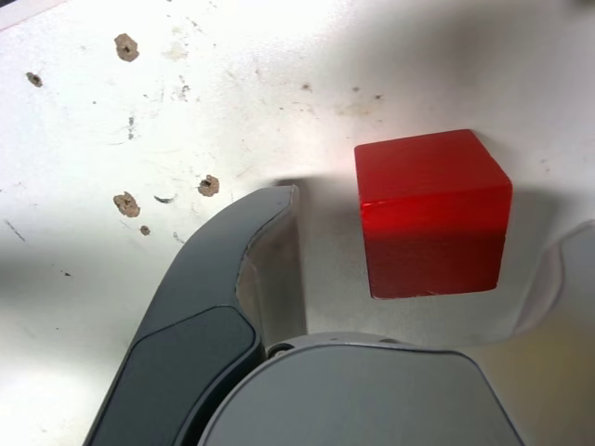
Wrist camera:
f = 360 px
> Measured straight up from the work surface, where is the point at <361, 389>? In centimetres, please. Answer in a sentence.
Its height is 9.5 cm.
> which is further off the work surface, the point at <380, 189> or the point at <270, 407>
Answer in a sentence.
The point at <270, 407> is higher.
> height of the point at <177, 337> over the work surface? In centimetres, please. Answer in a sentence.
Its height is 8.4 cm.
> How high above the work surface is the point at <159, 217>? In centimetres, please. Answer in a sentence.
It's 0.0 cm up.
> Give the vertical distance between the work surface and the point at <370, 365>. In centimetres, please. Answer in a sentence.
It's 9.1 cm up.
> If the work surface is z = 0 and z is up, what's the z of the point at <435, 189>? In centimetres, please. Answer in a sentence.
Its height is 3.8 cm.
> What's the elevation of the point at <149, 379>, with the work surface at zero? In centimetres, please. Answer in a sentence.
Its height is 9.3 cm.
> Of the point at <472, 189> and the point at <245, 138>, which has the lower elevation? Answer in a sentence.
It's the point at <245, 138>.
